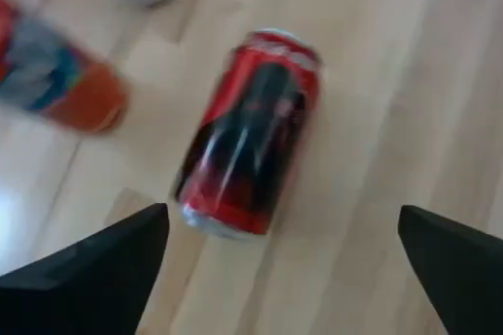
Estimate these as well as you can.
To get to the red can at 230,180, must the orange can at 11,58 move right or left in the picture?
Right.

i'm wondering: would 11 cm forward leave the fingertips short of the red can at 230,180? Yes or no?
No.

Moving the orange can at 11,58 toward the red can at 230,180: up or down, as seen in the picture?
Down.

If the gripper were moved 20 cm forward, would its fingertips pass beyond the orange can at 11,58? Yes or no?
Yes.

